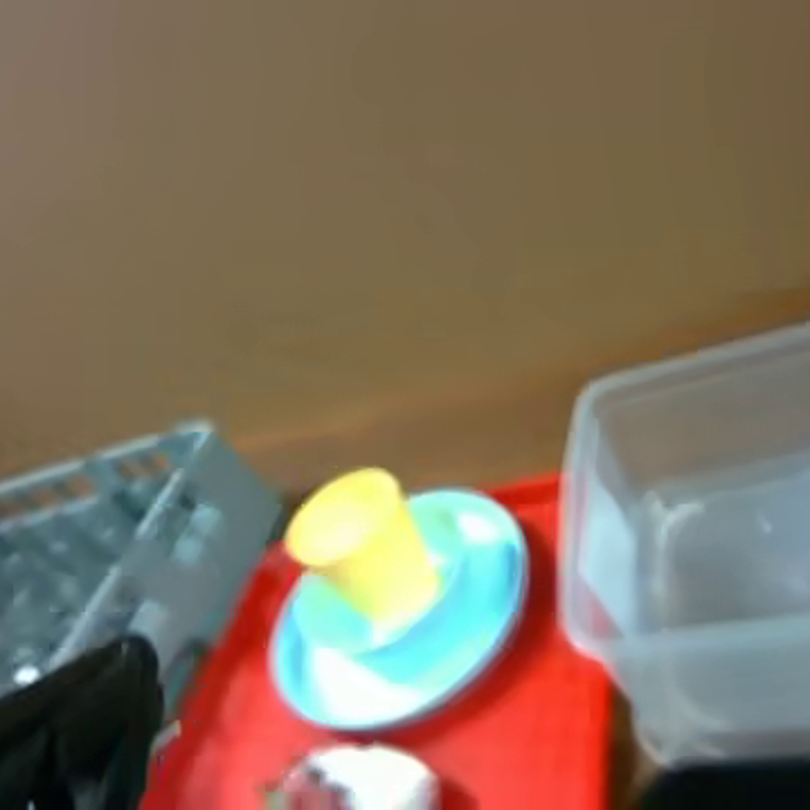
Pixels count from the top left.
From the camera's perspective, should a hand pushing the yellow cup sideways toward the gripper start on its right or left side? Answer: Left
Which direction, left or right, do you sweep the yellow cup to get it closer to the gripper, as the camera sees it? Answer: Right
